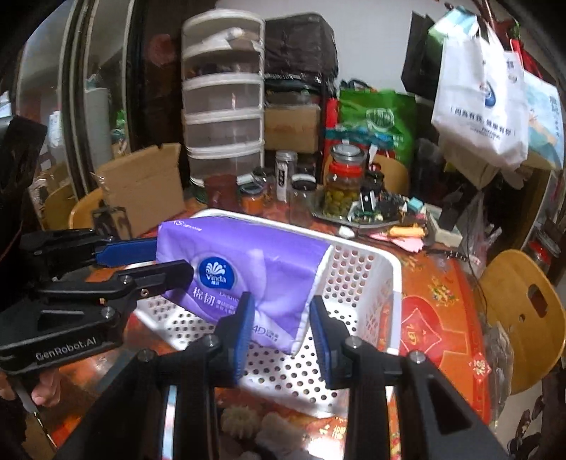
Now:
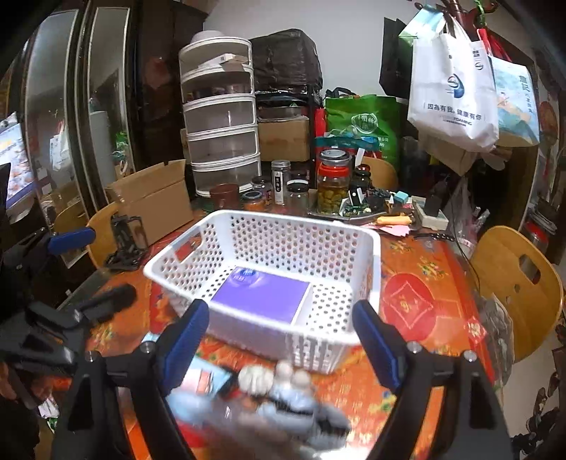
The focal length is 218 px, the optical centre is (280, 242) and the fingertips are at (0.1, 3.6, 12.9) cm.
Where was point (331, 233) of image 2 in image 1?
[342, 252]
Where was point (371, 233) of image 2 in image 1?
[390, 258]
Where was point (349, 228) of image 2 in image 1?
[364, 249]
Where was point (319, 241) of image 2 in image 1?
[327, 259]
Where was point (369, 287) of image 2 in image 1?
[384, 326]
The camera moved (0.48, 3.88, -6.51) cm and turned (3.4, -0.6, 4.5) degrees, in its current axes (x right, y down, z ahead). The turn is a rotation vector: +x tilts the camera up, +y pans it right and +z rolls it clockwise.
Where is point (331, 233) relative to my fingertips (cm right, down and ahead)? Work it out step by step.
Same point in image 1: (342, 252)
Lens distortion: small
Without the rotation = (342, 252) rotated by (-3.4, 0.6, -4.5) degrees = (346, 260)
Disparity in y = 260 - 233 = 27 px
Pixels from centre = 260 - 242 = 18 px
Depth = (focal length * move down - pixels from centre * move ahead) / disparity = (218 * 3.88 - 18 * (-6.51)) / 27 = (845.84 - (-117.18)) / 27 = 963.02 / 27 = 35.7 cm
Right of the camera = (x - centre x) * depth / focal length = (331 - 280) * 35.7 / 218 = 8.4 cm
Down from the camera = (y - centre y) * depth / focal length = (233 - 242) * 35.7 / 218 = -1.5 cm
Offset = (right, down, depth) - fingertips = (8.4, -1.5, 35.7) - (0.1, 3.6, 12.9) = (8.3, -5.1, 22.8) cm
Would closing now pinch that exact spot? no
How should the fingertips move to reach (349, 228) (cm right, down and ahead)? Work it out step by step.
Same point in image 1: (364, 249)
Lens distortion: small
Without the rotation = (364, 249) rotated by (-3.4, 0.6, -4.5) degrees = (368, 255)
Disparity in y = 255 - 228 = 27 px
Pixels from centre = 255 - 242 = 13 px
Depth = (focal length * move down - pixels from centre * move ahead) / disparity = (218 * 3.88 - 13 * (-6.51)) / 27 = (845.84 - (-84.63)) / 27 = 930.47 / 27 = 34.5 cm
Right of the camera ~ 11.3 cm
Down from the camera ~ -2.4 cm
Offset = (right, down, depth) - fingertips = (11.3, -2.4, 34.5) - (0.1, 3.6, 12.9) = (11.2, -6.0, 21.6) cm
Would closing now pinch that exact spot? no
